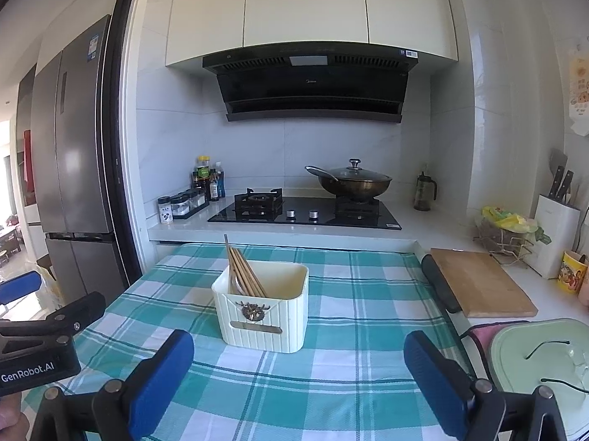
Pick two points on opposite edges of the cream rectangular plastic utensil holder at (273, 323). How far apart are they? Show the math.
Actual size ≈ 17.8 cm
Edges: (257, 349), (261, 261)
Size in the image = √((261 - 257)² + (349 - 261)²) = 88 px
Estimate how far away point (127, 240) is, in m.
0.880
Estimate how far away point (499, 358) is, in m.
0.298
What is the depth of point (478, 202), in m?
0.788
